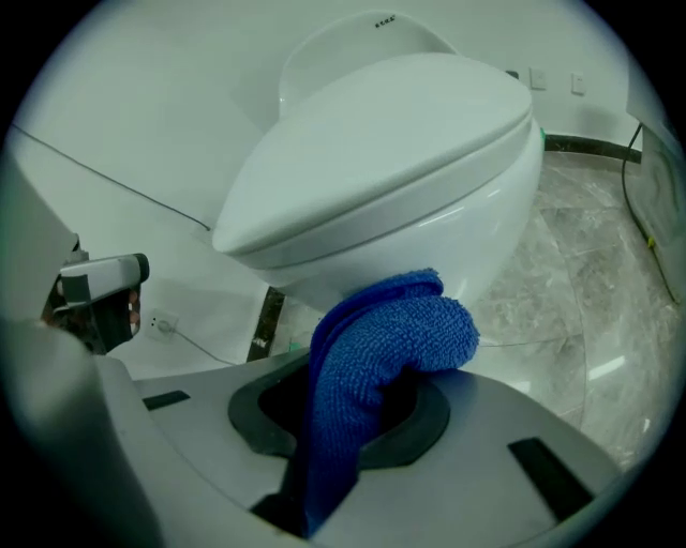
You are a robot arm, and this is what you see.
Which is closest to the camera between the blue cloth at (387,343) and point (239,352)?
Of the blue cloth at (387,343) and point (239,352), the shallower in depth is the blue cloth at (387,343).
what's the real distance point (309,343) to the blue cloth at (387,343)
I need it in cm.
The real-world distance between point (309,343) and the blue cloth at (387,343) is approximately 54.5 centimeters.
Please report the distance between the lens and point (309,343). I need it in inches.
Relative to the camera, point (309,343) sits at a depth of 21.2 inches.
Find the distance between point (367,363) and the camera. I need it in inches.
Point (367,363) is at a depth of 2.3 inches.
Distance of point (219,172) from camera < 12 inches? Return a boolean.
false
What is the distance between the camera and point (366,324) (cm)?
Along the camera's viewing axis, point (366,324) is 7.0 centimeters out.
